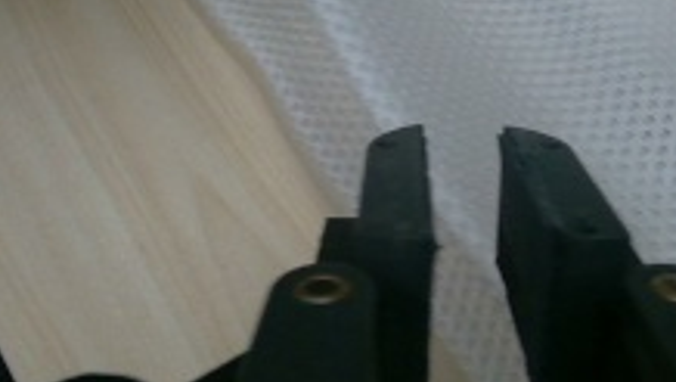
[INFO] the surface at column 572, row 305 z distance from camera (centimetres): 8
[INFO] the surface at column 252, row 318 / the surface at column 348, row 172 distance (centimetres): 4
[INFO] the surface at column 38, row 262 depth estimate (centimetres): 19
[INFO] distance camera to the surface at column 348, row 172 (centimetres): 17
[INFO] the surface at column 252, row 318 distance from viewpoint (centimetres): 18
